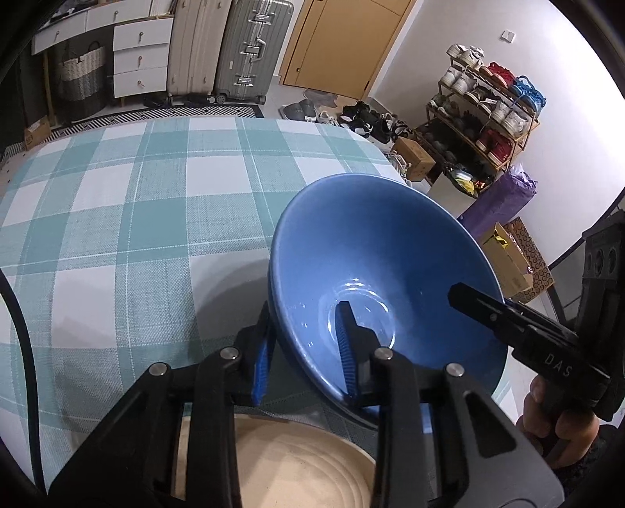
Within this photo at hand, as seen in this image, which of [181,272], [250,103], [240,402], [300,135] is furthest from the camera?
[250,103]

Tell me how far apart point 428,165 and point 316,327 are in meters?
1.74

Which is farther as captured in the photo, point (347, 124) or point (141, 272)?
point (347, 124)

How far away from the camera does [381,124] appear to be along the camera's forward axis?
5.843 feet

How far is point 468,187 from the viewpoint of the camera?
1130mm

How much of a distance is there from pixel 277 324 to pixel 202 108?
1.78 metres

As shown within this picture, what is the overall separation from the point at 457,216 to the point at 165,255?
5.170ft

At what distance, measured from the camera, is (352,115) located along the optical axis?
5.969 feet

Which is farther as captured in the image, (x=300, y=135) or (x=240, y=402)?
(x=300, y=135)

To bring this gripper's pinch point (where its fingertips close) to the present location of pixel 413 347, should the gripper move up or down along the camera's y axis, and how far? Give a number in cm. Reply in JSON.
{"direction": "down", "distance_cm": 4.9}

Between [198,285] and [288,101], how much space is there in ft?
6.78

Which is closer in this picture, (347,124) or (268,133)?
(268,133)

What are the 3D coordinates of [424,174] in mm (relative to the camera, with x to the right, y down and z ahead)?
(900, -529, 1618)

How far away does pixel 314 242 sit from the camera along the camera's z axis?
160 mm

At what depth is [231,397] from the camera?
0.203ft

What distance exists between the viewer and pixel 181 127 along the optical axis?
1.074 ft

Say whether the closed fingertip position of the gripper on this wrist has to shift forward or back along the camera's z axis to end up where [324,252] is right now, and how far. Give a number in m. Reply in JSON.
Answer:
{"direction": "forward", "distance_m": 0.039}

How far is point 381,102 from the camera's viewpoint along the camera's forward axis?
7.644ft

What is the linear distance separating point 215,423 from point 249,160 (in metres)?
0.33

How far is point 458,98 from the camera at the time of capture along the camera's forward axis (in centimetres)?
135.4

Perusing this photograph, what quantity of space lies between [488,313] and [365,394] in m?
0.13

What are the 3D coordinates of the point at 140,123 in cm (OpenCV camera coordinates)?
(-29.0, -21.2, 30.6)

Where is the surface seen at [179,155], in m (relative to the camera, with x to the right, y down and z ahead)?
(-0.178, -0.125, 0.288)

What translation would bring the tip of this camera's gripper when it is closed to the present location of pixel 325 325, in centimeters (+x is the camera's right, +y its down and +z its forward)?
(1.4, 2.3, 3.3)

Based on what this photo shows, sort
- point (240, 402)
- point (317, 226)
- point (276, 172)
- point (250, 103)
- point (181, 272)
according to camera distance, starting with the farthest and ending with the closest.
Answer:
point (250, 103), point (276, 172), point (181, 272), point (317, 226), point (240, 402)

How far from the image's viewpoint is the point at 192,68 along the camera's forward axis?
114.0cm

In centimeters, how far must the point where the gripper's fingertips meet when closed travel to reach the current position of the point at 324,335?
4.0
